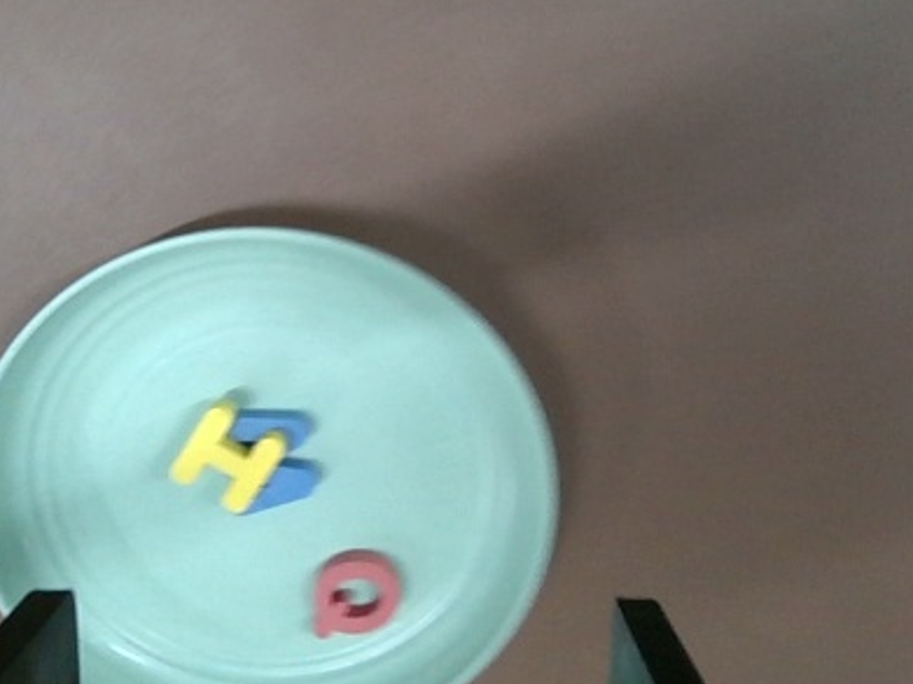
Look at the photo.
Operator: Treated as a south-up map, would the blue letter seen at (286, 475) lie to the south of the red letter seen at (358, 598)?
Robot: Yes
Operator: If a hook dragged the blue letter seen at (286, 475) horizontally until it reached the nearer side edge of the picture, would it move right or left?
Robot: Left
